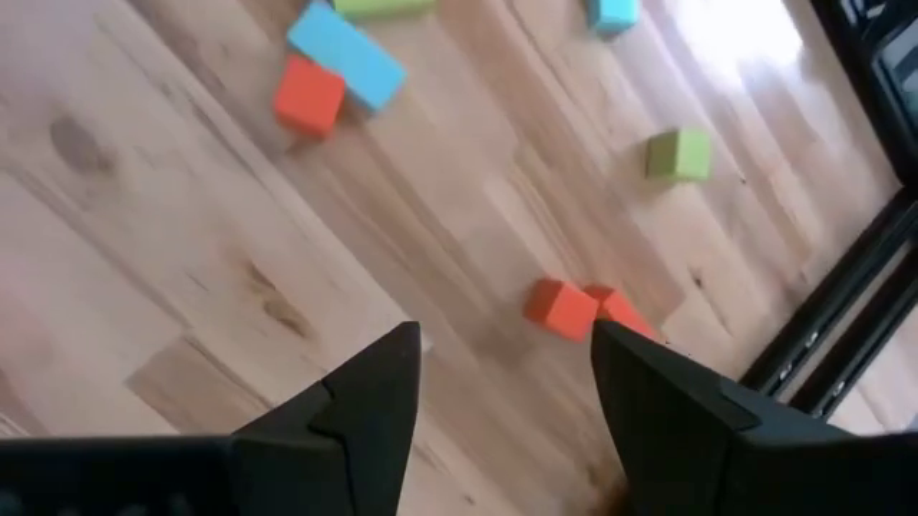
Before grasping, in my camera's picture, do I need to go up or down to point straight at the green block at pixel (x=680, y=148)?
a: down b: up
b
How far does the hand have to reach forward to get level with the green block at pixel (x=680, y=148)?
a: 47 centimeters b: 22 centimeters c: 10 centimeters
b
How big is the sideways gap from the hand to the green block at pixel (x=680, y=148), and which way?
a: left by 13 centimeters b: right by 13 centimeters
b
